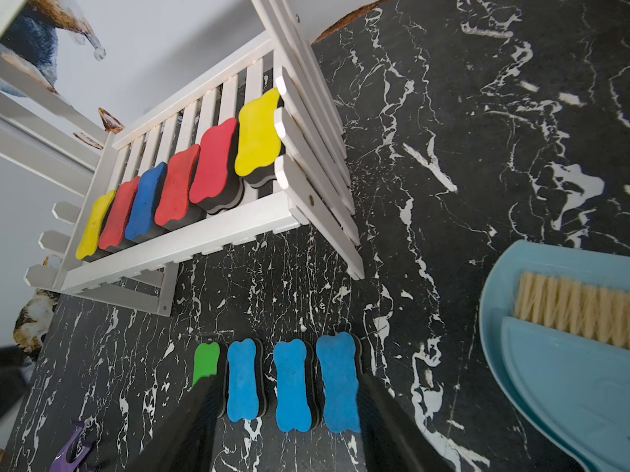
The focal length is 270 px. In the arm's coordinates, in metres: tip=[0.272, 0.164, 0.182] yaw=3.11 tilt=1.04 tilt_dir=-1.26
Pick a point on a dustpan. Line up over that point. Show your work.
Dustpan: at (552, 368)
Where the gripper would land: (389, 390)
Error right in the image ≈ 0.107 m
Error up in the image ≈ 0.012 m
Image right, in the arm's axes = (cos(yaw), sin(yaw)) = (cos(3.11), sin(3.11)) = (-1.000, 0.032)
Image up, in the arm's axes = (-sin(yaw), cos(yaw)) = (-0.032, -1.000)
Move = error right * image right + error up * image up = 0.107 * (-1.000, 0.032) + 0.012 * (-0.032, -1.000) = (-0.107, -0.009) m
Target = tip + move = (0.272, 0.164) + (-0.107, -0.009) = (0.165, 0.155) m
Distance to move = sqrt((-0.107)^2 + (-0.009)^2) = 0.107 m
Lined up before moving (within 0.02 m)? 0.107 >= 0.02, so no
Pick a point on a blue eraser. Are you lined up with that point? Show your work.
Blue eraser: at (335, 348)
Where the gripper would land: (389, 390)
Error right in the image ≈ -0.038 m
Error up in the image ≈ 0.030 m
Image right, in the arm's axes = (cos(yaw), sin(yaw)) = (cos(3.11), sin(3.11)) = (-1.000, 0.032)
Image up, in the arm's axes = (-sin(yaw), cos(yaw)) = (-0.032, -1.000)
Move = error right * image right + error up * image up = -0.038 * (-1.000, 0.032) + 0.030 * (-0.032, -1.000) = (0.037, -0.031) m
Target = tip + move = (0.272, 0.164) + (0.037, -0.031) = (0.309, 0.133) m
Distance to move = sqrt(0.037^2 + (-0.031)^2) = 0.048 m
Lined up (within 0.02 m)? 0.048 >= 0.02, so no
